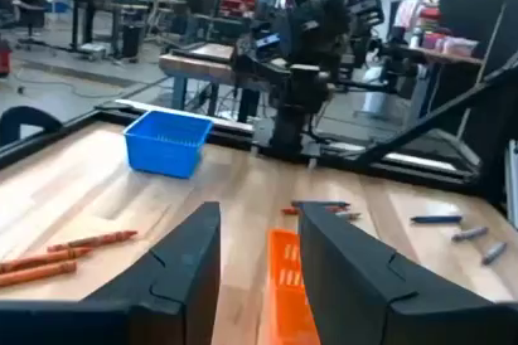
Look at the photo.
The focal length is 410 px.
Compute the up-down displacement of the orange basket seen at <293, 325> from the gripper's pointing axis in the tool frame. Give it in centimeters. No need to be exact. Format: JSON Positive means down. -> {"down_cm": 20}
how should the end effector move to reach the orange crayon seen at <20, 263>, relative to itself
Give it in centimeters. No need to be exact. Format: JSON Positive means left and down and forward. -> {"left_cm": 20, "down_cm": 16, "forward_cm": 21}
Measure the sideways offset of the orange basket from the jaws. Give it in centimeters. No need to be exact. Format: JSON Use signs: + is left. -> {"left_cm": -5}
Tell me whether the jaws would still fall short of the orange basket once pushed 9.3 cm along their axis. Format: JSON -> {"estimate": true}
